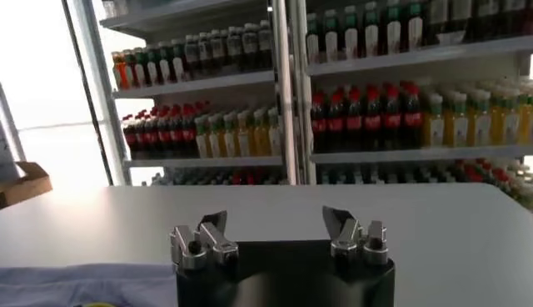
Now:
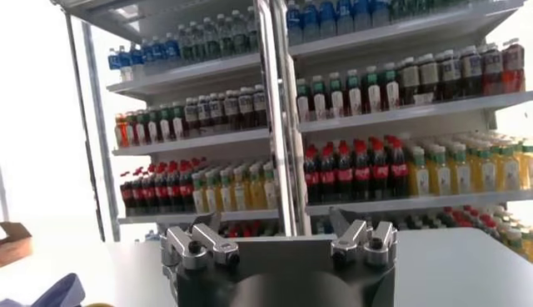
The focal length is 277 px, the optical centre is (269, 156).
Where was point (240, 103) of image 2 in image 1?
[244, 41]
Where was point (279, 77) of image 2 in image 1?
[287, 13]
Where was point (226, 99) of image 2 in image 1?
[229, 37]
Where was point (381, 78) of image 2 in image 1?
[404, 13]
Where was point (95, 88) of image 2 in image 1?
[91, 23]
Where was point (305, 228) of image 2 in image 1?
[310, 177]
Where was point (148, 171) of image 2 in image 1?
[150, 114]
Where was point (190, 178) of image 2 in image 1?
[193, 122]
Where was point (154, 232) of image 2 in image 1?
[161, 175]
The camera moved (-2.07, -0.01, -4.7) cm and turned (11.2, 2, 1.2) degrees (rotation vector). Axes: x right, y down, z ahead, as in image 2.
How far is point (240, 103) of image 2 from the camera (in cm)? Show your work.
Same point in image 1: (244, 41)
Lens distortion: small
Corrected for the turn = (244, 41) rotated by (-11.2, -2, -1.2) degrees = (234, 101)
Shift in x = 234 − 240 = -6 px, too small to triangulate
Estimated depth ≈ 127.7 cm
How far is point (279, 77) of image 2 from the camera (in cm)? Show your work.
Same point in image 1: (287, 13)
Lens distortion: small
Corrected for the turn = (287, 13) rotated by (-11.2, -2, -1.2) degrees = (274, 76)
Shift in x = 274 − 279 = -5 px, too small to triangulate
Estimated depth ≈ 111.3 cm
